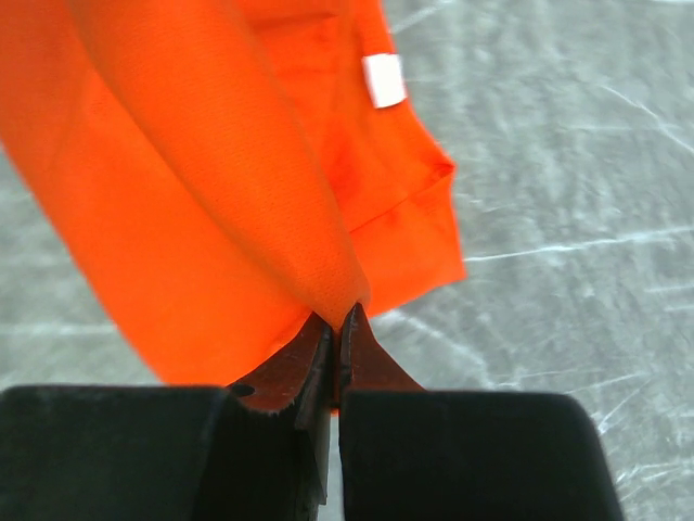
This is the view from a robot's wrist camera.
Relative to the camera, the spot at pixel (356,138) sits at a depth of 236 millimetres.
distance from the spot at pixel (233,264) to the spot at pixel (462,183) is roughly 146 millimetres
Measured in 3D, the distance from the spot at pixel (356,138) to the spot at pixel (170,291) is 125 millimetres.
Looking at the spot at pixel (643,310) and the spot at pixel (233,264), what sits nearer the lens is the spot at pixel (233,264).
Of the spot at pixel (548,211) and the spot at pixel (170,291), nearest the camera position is the spot at pixel (170,291).
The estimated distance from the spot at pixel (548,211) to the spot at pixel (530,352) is 101 millimetres.
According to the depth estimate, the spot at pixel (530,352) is 302 millimetres from the camera.
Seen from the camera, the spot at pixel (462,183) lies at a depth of 260 millimetres.
